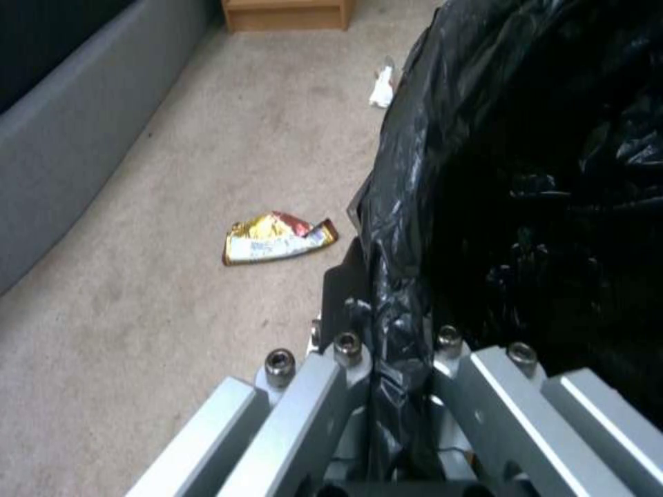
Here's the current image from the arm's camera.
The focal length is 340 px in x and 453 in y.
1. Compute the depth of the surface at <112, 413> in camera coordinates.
The depth is 0.495 m.
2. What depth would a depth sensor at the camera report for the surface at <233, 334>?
0.539 m or so.
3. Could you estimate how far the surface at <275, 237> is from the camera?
Roughly 0.600 m from the viewpoint.
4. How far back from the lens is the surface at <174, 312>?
The camera is 0.576 m from the surface at <174, 312>.
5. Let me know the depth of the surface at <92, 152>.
About 0.729 m.
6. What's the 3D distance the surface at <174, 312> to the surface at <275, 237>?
Estimated: 0.195 m.
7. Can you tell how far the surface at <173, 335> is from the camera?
About 0.553 m.
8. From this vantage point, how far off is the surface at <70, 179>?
The camera is 0.692 m from the surface at <70, 179>.
